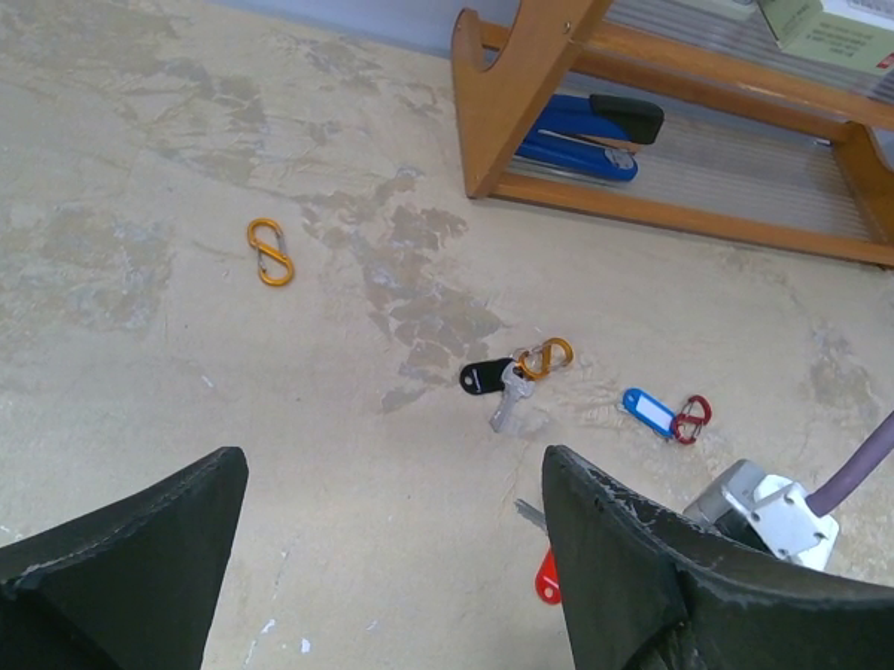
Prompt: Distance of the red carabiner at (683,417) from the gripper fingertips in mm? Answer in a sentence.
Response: The distance from the fingertips to the red carabiner at (683,417) is 355 mm.

